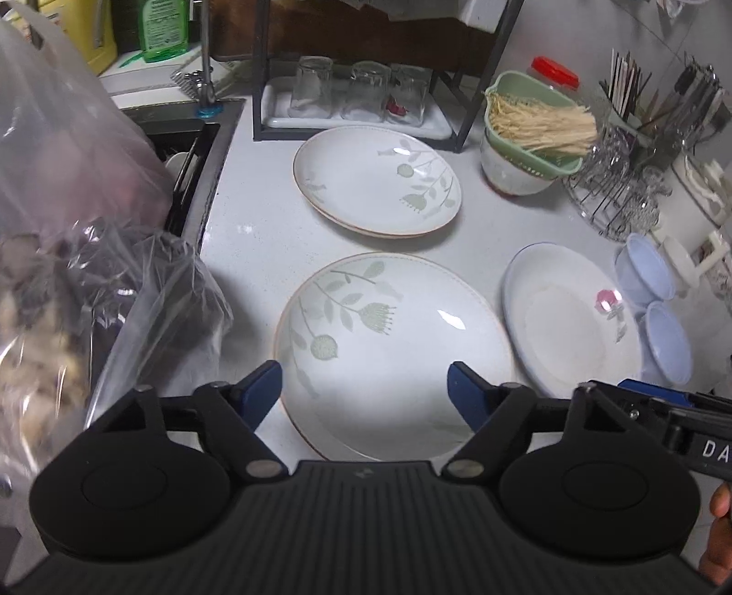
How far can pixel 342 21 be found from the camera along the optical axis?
34.8cm

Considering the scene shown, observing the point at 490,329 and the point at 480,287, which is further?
the point at 480,287

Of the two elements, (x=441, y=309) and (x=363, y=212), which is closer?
(x=441, y=309)

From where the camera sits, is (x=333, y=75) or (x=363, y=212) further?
(x=333, y=75)

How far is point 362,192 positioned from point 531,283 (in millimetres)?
207

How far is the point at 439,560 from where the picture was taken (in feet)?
0.123

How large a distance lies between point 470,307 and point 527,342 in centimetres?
7.6

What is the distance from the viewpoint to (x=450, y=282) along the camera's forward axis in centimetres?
28.7

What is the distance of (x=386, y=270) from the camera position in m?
0.289

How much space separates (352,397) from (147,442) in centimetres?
20.0

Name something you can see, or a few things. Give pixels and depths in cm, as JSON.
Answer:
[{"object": "white leaf-patterned plate", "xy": [394, 352], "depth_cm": 27.6}]

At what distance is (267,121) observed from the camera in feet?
1.268

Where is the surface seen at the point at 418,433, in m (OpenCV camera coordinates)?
(0.039, 0.108, 0.240)

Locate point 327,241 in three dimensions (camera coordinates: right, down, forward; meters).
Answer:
(-0.037, -0.045, 0.327)

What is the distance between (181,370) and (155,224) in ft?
0.670

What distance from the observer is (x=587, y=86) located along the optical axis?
0.437 meters

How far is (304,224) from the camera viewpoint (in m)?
0.333

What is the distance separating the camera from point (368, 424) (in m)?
0.240
